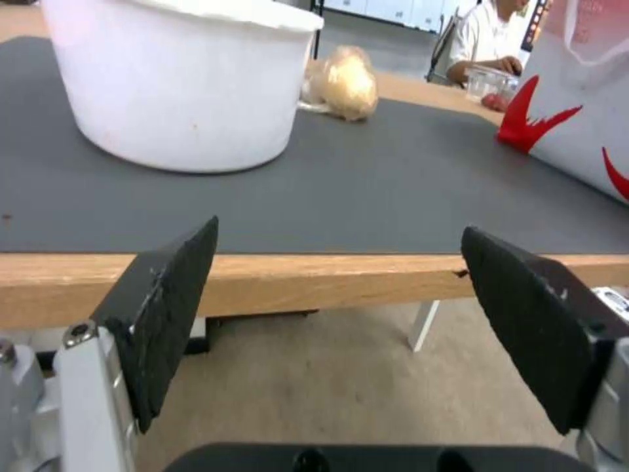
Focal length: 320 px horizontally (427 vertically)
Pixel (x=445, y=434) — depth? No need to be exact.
Approx. 107 cm
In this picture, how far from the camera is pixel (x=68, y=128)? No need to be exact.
Approx. 27 cm
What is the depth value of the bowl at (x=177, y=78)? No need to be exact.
Approx. 21 cm
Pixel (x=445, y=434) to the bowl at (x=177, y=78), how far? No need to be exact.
Approx. 117 cm
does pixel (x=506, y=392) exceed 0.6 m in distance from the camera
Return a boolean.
True
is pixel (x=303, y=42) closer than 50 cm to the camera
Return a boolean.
True
